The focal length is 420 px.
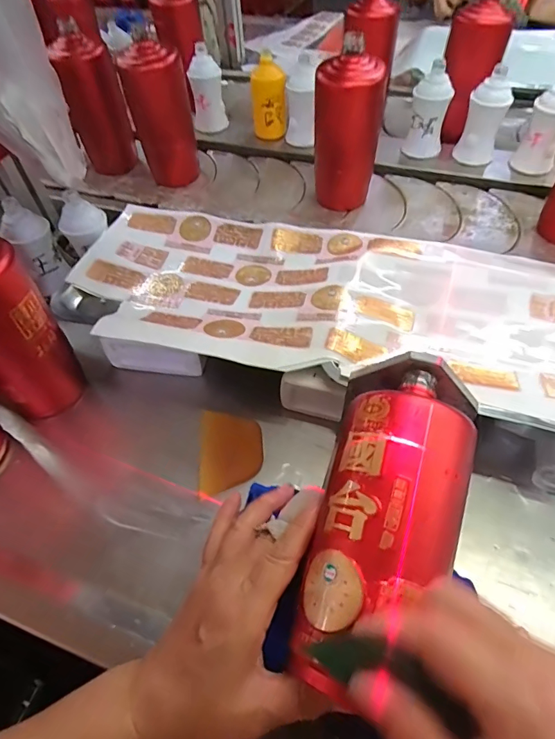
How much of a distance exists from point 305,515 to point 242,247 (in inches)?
13.83

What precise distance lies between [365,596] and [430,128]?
0.648 meters

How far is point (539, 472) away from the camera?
0.355 m

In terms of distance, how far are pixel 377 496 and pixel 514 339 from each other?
264mm

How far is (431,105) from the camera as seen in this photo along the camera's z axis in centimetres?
60.3

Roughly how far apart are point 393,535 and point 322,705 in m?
0.097

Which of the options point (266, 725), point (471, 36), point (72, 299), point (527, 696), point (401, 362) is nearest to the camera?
point (527, 696)

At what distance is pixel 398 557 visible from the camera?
22.3 cm

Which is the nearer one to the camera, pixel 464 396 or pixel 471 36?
pixel 464 396

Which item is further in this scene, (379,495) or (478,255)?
(478,255)

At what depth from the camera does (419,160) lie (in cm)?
65.3

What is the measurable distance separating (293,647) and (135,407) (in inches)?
11.81

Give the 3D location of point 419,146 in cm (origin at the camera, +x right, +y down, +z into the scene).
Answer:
(21.7, -34.0, 64.0)

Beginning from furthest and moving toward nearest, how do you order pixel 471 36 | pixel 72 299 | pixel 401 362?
pixel 471 36, pixel 72 299, pixel 401 362

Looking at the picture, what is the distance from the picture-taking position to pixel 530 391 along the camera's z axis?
14.69 inches

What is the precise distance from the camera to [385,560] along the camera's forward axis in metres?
0.222

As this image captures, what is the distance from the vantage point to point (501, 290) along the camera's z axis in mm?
450

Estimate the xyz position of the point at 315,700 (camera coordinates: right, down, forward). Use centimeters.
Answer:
(2.0, 17.7, 22.4)

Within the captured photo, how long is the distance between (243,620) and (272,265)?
375 millimetres

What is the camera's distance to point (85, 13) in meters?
0.737

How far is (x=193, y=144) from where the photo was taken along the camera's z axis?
0.633m

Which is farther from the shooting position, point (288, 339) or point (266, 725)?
point (288, 339)

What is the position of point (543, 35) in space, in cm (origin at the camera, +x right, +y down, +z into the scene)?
(52.8, -66.5, 83.6)
